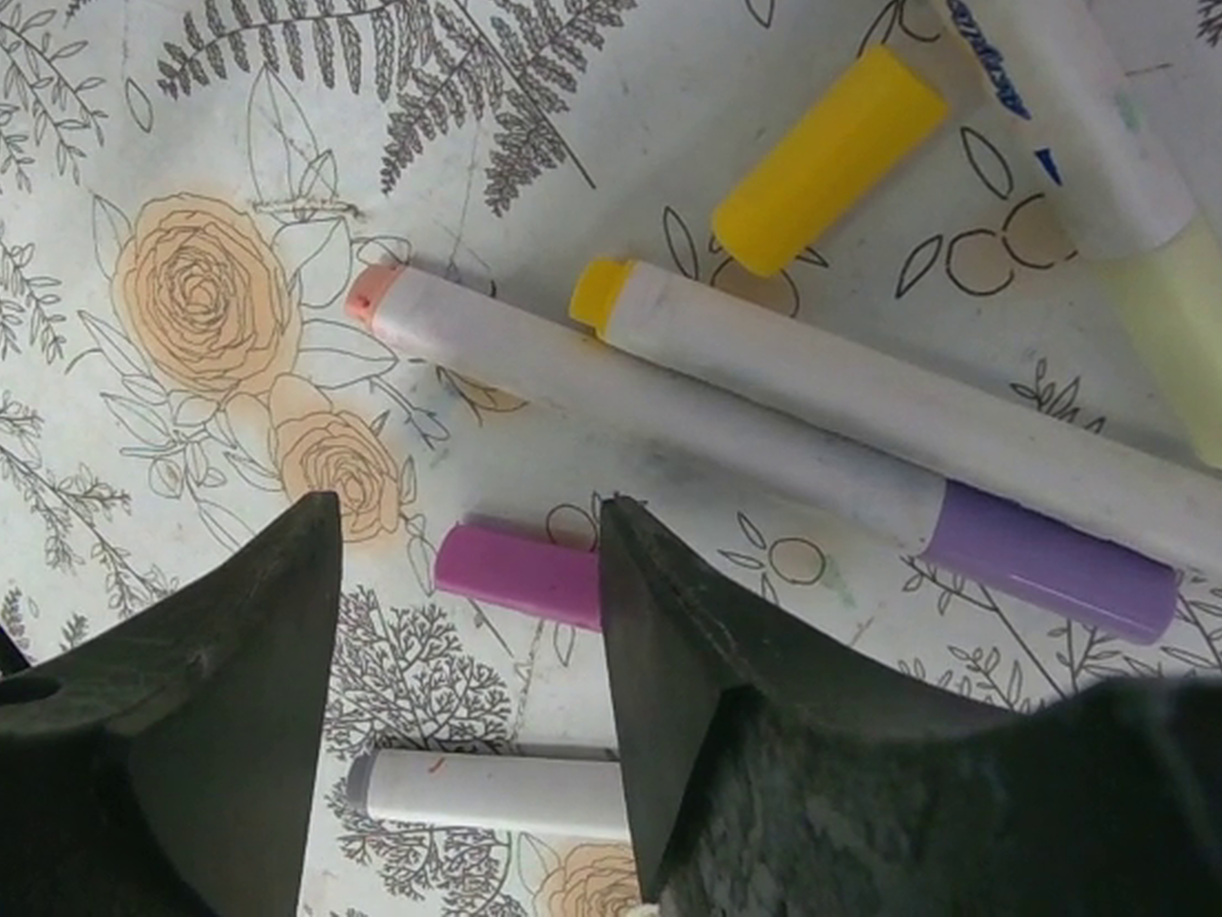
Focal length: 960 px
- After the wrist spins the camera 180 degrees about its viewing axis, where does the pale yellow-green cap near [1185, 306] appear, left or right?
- left
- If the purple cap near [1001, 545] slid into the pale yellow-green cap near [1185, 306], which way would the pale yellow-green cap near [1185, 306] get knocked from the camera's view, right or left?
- right
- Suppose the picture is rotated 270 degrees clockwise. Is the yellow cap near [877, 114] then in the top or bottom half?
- top
